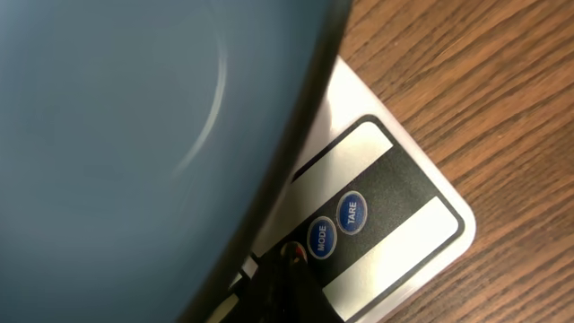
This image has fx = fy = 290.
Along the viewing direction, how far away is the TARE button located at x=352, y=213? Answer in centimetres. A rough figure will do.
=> Approx. 11 centimetres.
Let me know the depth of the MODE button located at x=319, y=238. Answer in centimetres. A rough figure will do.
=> Approx. 11 centimetres.
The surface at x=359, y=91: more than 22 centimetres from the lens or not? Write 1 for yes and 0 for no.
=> 0
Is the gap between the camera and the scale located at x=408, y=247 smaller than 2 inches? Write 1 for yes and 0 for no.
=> 0
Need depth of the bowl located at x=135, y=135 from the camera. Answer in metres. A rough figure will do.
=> Approx. 0.12 metres.
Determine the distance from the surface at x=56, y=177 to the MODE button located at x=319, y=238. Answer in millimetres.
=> Approx. 110 millimetres.
